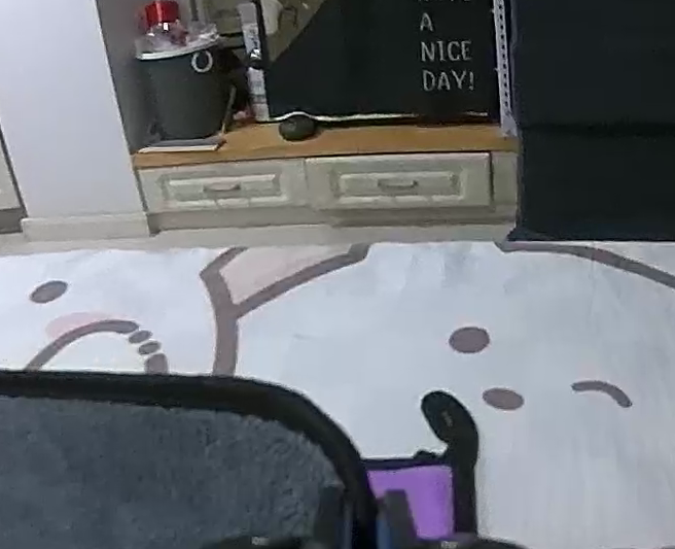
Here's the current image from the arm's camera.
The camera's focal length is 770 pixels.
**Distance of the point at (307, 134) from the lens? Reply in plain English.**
In camera coordinates, the point at (307, 134) has a depth of 2.05m.

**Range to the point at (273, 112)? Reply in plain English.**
The distance from the camera to the point at (273, 112) comes out to 2.09m.

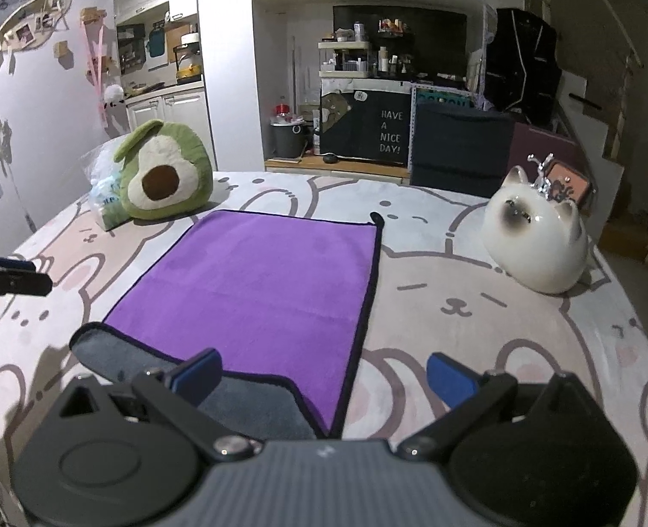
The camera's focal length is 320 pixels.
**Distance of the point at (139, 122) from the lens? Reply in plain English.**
In camera coordinates, the point at (139, 122) has a depth of 2.28m.

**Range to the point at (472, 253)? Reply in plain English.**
The distance from the camera to the point at (472, 253) comes out to 0.41m.

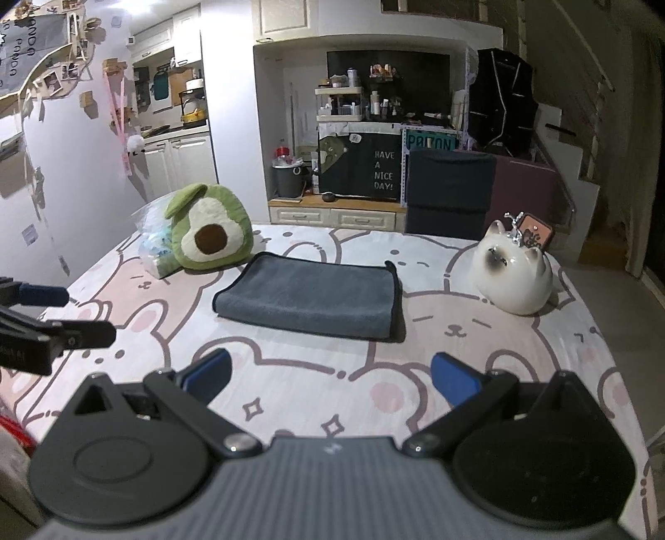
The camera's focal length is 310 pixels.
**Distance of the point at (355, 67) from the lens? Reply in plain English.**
In camera coordinates, the point at (355, 67) has a depth of 1.98m.

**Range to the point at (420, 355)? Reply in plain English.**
The distance from the camera to the point at (420, 355) comes out to 0.42m.

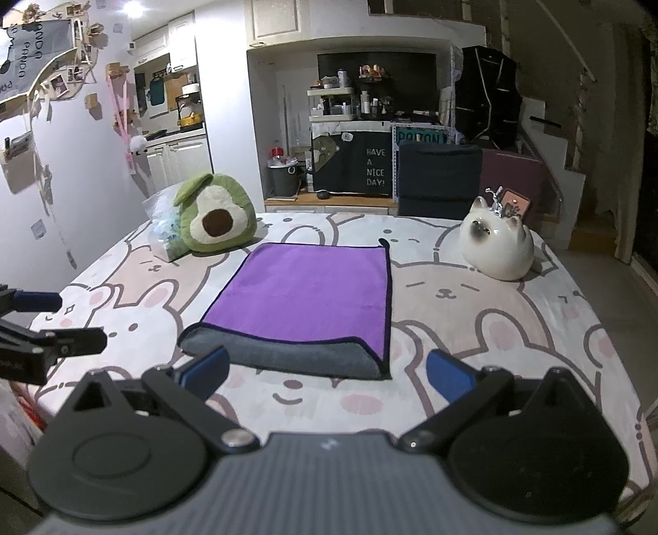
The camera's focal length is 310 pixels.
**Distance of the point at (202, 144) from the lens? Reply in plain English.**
In camera coordinates, the point at (202, 144) has a depth of 2.22m.

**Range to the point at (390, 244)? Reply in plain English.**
The distance from the camera to the point at (390, 244) comes out to 0.65m.

